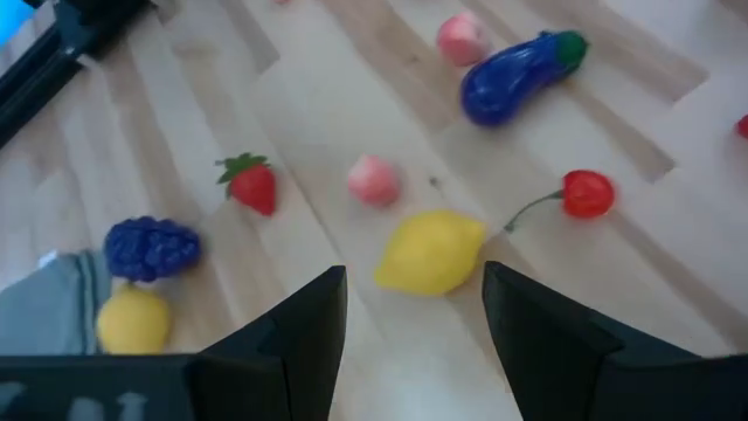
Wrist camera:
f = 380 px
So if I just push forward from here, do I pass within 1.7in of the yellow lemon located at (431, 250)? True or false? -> True.
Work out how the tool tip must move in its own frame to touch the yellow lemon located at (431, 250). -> Right by 0.6in, then down by 1.0in, then forward by 2.8in.
